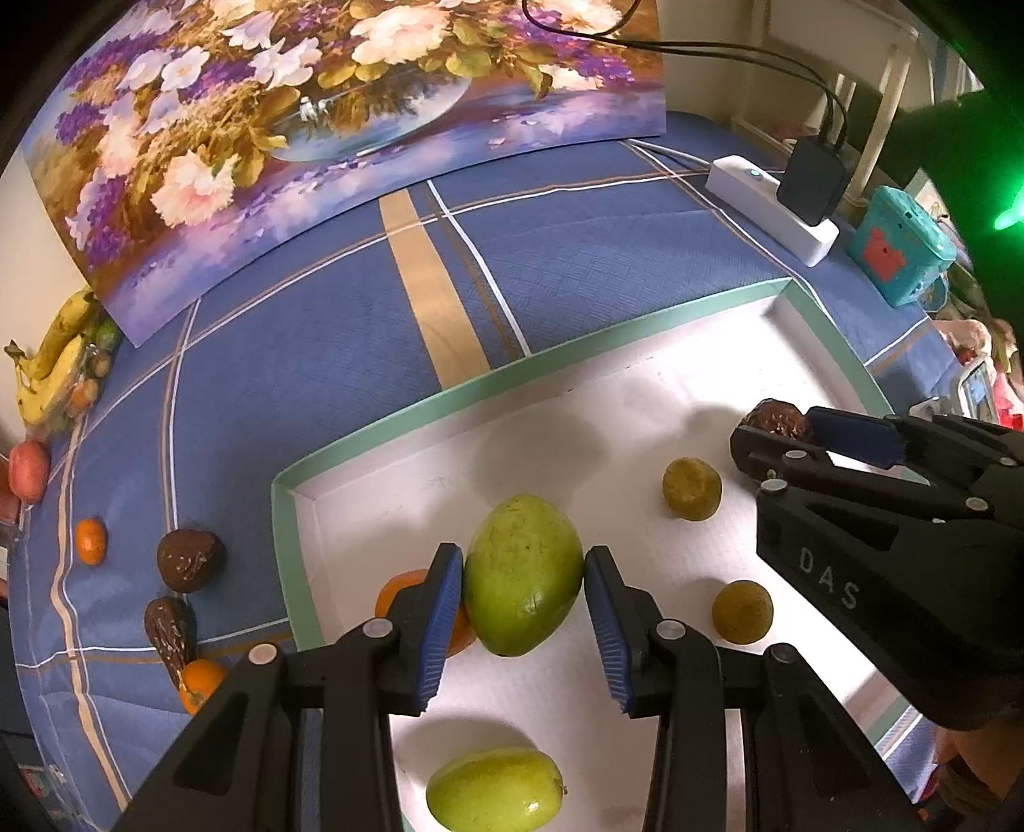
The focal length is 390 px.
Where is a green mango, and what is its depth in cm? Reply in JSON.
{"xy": [524, 561], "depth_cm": 10.4}
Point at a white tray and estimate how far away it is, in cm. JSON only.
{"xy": [584, 423], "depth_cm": 17.4}
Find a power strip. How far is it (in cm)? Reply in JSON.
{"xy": [737, 180], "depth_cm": 21.8}
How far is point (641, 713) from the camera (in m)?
0.06
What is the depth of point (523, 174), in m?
0.26
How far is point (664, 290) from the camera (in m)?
0.20
